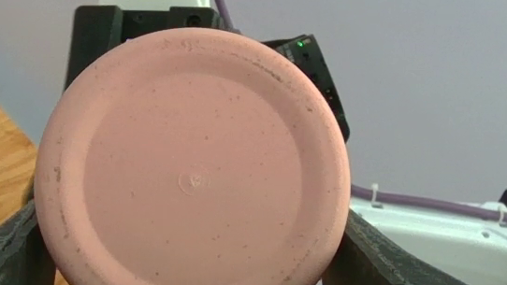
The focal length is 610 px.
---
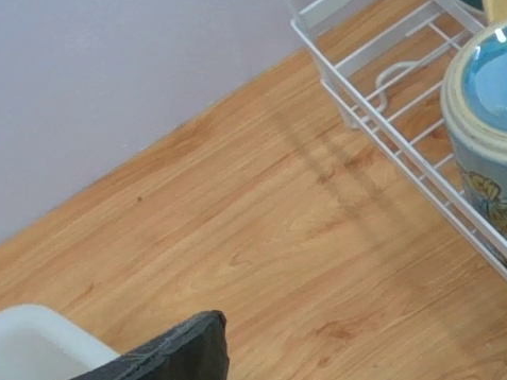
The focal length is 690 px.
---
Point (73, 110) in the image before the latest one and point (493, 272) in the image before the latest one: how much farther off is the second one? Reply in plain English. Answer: The front-to-back separation from point (73, 110) in the image before the latest one back to point (493, 272) in the image before the latest one is 31.8 cm.
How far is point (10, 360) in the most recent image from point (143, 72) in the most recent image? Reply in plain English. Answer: distance from point (10, 360) in the most recent image to point (143, 72) in the most recent image is roughly 23.8 cm
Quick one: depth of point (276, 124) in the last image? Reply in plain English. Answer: In camera coordinates, point (276, 124) in the last image has a depth of 55.2 cm.
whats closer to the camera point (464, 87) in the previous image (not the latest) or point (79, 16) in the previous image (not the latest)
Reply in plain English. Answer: In the comparison between point (464, 87) in the previous image (not the latest) and point (79, 16) in the previous image (not the latest), the closer to the camera is point (79, 16) in the previous image (not the latest).
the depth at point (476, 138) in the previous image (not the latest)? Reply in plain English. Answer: The depth of point (476, 138) in the previous image (not the latest) is 80.6 cm.
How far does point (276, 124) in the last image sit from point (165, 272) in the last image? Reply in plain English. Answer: Straight-line distance, point (165, 272) in the last image to point (276, 124) in the last image: 14.0 cm.
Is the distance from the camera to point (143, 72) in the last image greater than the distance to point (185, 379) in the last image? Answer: Yes.
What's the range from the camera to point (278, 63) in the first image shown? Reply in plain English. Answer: The distance between the lens and point (278, 63) in the first image shown is 12.4 cm.
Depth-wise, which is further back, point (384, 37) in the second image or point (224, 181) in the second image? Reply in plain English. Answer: Between point (384, 37) in the second image and point (224, 181) in the second image, the more distant from the lens is point (224, 181) in the second image.
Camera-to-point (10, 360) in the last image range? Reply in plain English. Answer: Point (10, 360) in the last image is at a depth of 40.5 cm.
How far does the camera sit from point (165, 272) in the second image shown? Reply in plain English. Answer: By my estimate, point (165, 272) in the second image shown is 51.7 cm from the camera.
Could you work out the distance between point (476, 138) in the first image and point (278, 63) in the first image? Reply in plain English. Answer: Point (278, 63) in the first image lies at a distance from point (476, 138) in the first image of about 73.6 cm.
